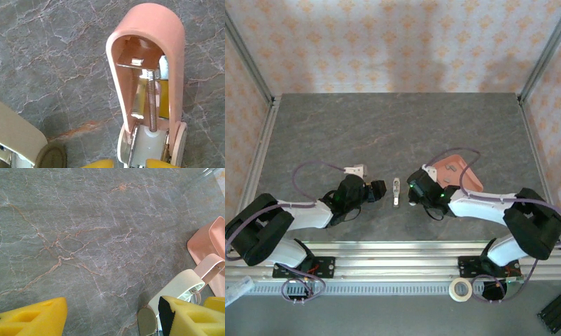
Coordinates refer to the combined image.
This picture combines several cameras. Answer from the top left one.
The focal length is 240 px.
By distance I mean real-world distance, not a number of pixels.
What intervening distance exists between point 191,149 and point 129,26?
7.8 cm

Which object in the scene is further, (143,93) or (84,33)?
(84,33)

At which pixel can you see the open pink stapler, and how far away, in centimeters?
(148, 29), 7.0 centimeters

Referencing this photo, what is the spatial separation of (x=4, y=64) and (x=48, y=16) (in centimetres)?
4.8

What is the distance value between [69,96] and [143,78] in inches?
2.88

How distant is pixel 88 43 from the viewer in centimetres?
15.0

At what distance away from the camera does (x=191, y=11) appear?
126 millimetres

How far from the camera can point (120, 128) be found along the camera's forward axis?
0.14m

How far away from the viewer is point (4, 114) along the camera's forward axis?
0.352 ft

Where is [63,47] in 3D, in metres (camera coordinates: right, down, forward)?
(-0.032, -0.024, 0.157)

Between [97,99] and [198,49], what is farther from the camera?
[97,99]

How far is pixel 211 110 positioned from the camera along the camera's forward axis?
0.12 m

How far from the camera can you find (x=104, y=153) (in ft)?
0.45

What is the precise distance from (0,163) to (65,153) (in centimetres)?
3.5

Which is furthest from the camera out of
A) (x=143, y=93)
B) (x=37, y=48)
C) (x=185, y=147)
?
(x=37, y=48)

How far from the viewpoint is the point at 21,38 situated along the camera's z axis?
17.2cm

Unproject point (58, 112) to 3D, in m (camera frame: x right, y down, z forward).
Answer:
(-0.034, 0.018, 0.153)

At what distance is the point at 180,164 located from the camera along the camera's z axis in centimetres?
11.3
